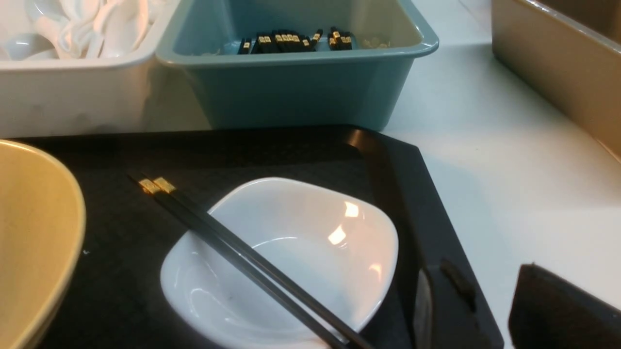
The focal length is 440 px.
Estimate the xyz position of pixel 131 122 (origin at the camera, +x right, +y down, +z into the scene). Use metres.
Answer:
(-0.176, -0.056, 0.413)

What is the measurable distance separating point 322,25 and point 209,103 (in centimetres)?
27.3

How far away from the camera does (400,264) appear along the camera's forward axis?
283mm

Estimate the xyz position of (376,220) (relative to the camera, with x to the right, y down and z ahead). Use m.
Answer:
(0.036, 0.024, 0.281)

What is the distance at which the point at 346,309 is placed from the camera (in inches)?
9.80

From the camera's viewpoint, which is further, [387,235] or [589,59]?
[589,59]

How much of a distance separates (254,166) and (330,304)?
0.534 ft

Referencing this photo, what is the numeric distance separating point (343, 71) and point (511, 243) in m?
0.186

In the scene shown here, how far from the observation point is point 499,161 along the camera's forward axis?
1.282 feet

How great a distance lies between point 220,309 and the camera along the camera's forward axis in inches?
10.07

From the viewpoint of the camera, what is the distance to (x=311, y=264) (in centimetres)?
28.8

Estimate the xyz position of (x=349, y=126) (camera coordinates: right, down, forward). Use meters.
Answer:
(0.028, -0.053, 0.413)

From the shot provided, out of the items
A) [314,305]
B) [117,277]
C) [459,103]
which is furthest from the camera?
[459,103]

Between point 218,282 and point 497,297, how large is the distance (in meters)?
0.174

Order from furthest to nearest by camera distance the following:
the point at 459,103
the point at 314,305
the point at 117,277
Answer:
1. the point at 459,103
2. the point at 117,277
3. the point at 314,305

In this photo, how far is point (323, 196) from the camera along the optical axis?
0.305 meters

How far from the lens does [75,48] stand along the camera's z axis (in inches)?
15.87

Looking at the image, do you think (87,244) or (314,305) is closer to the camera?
(314,305)

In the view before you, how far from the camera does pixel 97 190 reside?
0.362m

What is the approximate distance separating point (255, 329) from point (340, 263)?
68 millimetres

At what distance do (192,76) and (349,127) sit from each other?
146 mm

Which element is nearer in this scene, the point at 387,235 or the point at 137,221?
the point at 387,235

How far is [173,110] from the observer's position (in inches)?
18.34
